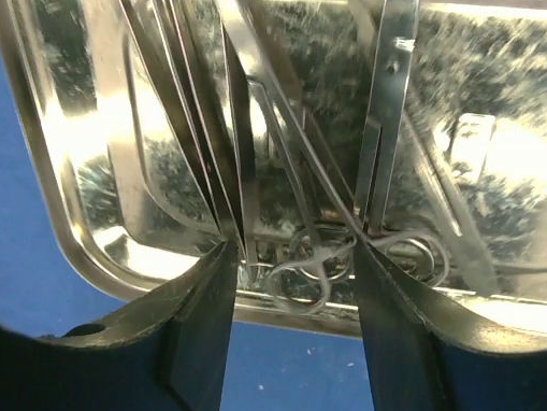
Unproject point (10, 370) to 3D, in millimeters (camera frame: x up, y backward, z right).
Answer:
(-15, -39, -24)

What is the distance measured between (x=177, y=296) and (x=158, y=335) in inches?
0.94

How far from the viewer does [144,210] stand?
17.2cm

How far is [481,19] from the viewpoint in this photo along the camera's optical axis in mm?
113

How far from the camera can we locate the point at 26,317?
22.4 cm

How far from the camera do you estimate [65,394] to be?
0.157 feet

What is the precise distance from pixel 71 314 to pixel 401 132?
0.593 feet

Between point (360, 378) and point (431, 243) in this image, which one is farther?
point (360, 378)

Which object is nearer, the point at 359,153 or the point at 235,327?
the point at 359,153

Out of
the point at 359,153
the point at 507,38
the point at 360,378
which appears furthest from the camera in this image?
the point at 360,378

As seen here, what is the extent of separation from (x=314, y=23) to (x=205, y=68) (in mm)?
38

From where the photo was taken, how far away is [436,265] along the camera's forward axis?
15.7cm

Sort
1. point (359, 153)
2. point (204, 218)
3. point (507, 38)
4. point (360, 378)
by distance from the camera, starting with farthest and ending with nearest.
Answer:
point (360, 378) > point (204, 218) > point (359, 153) > point (507, 38)

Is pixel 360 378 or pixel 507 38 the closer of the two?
pixel 507 38

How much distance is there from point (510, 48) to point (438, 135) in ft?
0.103

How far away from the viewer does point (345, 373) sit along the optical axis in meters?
0.196

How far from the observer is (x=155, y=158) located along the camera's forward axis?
0.522 feet

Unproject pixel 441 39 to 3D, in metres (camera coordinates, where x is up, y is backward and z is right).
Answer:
(0.048, -0.117, 0.048)

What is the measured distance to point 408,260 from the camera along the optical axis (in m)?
0.159

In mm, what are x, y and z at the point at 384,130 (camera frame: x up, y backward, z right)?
(24, -135, 36)

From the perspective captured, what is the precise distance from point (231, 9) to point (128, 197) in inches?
3.30

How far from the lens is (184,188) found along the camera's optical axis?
0.163 meters

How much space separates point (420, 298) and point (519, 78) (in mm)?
75
